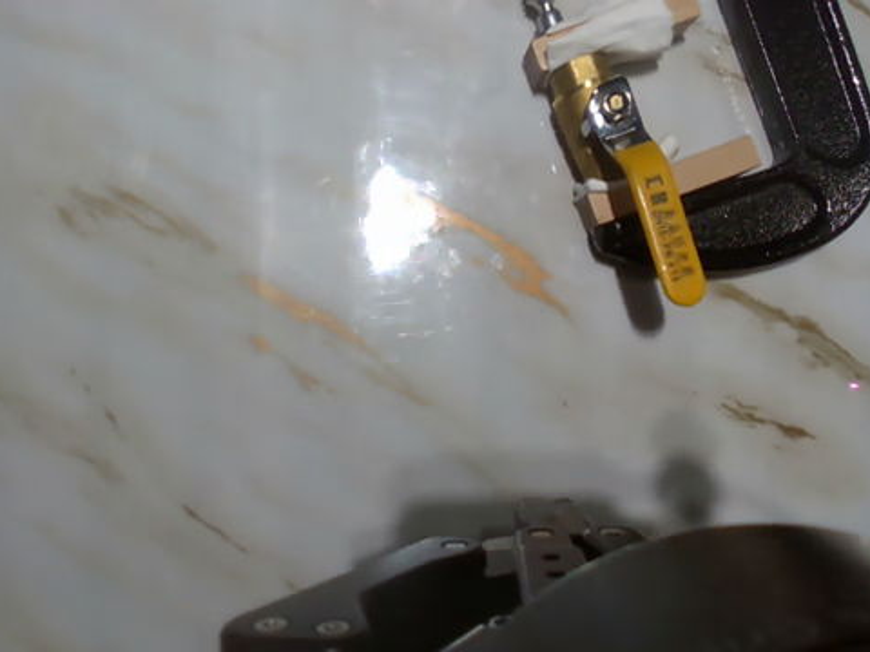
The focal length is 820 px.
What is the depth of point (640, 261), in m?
0.372
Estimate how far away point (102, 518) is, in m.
0.380
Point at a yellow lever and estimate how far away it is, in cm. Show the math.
Pixel: (642, 162)
Opposite edges: (636, 145), (694, 303)
Size in the image = sqrt((694 - 636)^2 + (303 - 145)^2) = 168 px
Actual size: about 6.7 cm
Depth = focal length * actual size / size in the image = 820 * 6.7 / 168 = 32.7 cm
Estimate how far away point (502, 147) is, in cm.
38.8
